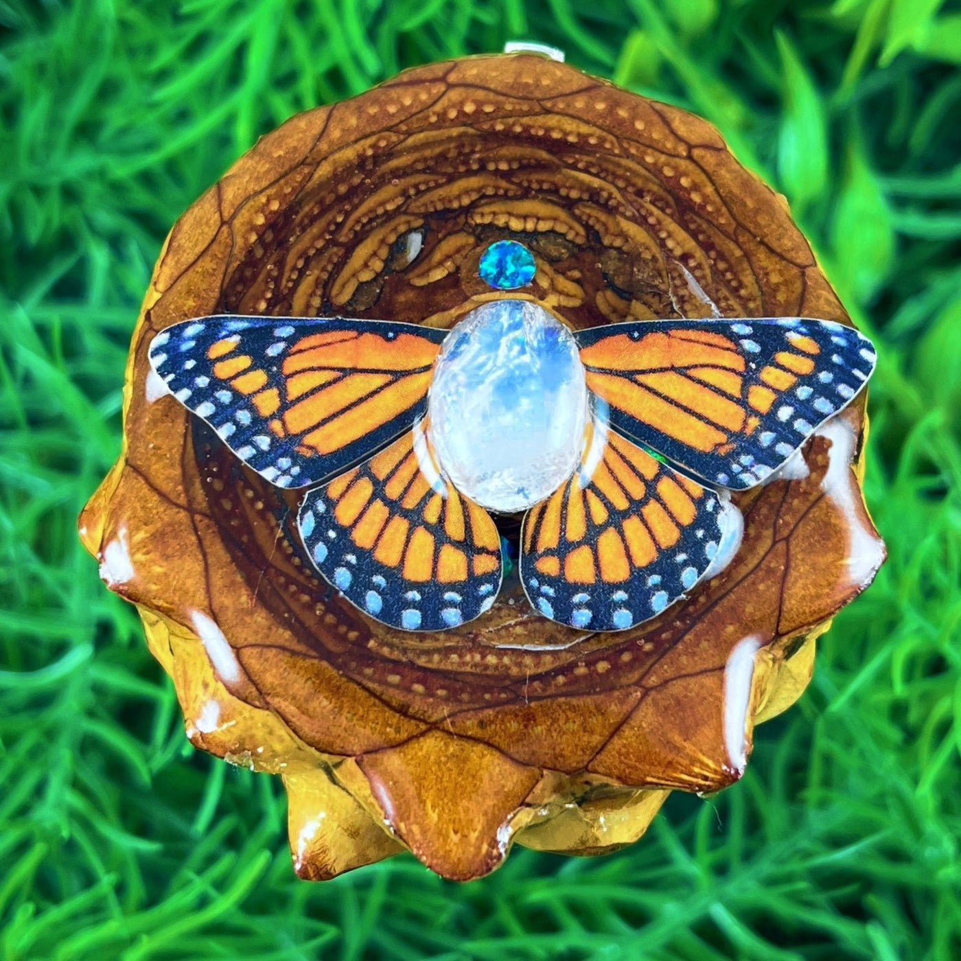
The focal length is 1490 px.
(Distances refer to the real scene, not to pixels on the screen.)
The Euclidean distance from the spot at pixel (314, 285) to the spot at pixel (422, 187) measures 0.8 centimetres.
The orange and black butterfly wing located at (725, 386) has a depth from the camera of 7.4 centimetres.
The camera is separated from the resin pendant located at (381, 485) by 7.6 centimetres.
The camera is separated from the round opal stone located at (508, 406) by 7.6 centimetres.
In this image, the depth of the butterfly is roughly 7.5 centimetres.
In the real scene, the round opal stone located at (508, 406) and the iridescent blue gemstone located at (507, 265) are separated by 1.0 centimetres, point to point.
